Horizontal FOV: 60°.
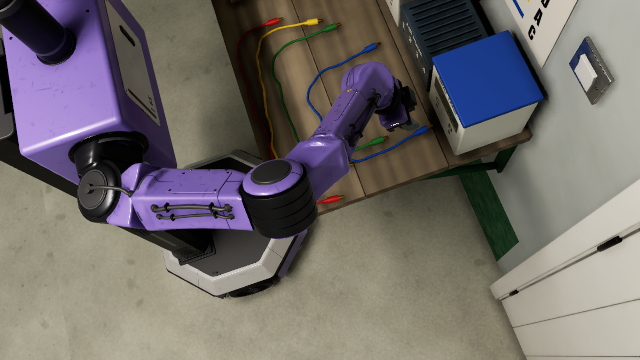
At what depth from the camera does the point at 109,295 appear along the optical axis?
2136 mm

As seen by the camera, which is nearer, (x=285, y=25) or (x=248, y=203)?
(x=248, y=203)

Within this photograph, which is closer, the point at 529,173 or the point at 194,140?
the point at 529,173

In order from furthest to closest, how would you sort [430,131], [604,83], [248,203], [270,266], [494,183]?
[270,266] → [494,183] → [430,131] → [604,83] → [248,203]

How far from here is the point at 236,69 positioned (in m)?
1.398

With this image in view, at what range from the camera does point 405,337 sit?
1.957 meters

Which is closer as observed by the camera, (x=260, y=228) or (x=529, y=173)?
(x=260, y=228)

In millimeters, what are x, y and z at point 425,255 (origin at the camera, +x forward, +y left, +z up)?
(2033, -385, -276)

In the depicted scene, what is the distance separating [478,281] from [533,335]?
0.330m

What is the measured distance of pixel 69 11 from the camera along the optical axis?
0.914 metres

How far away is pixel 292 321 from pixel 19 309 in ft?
3.536

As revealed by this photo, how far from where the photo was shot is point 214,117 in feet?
7.575

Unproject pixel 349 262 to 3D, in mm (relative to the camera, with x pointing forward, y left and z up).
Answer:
(2060, -109, -305)

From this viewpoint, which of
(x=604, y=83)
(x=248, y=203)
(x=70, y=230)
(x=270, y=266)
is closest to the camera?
(x=248, y=203)

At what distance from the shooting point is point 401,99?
1.072 metres

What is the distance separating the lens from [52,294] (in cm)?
216.6

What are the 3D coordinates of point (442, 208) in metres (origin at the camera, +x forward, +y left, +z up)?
(2.077, -0.457, -0.106)

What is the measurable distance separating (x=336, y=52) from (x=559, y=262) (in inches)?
27.88

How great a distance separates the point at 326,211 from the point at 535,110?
50.5 centimetres

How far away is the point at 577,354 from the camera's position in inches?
52.91

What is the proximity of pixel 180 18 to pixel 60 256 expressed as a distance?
44.61 inches

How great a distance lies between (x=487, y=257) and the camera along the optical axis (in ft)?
6.574

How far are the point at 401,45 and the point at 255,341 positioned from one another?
120.5 cm
